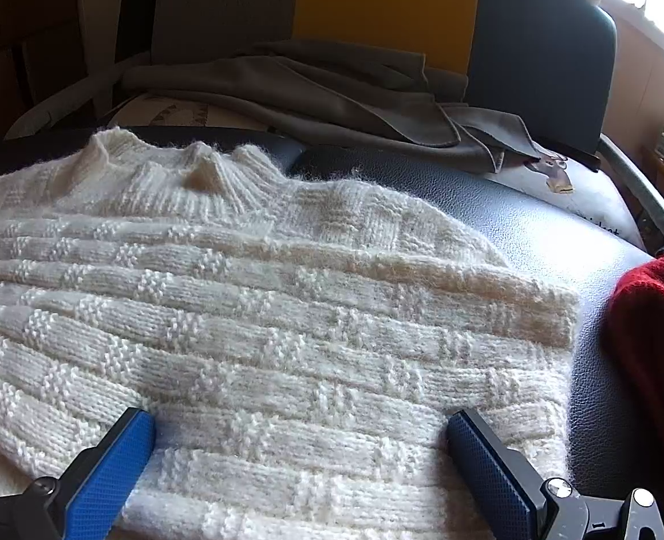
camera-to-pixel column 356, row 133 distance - 19.2 inches
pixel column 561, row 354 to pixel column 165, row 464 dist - 6.1 inches
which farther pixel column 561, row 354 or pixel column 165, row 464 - pixel column 561, row 354
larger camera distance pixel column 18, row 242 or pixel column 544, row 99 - pixel column 544, row 99
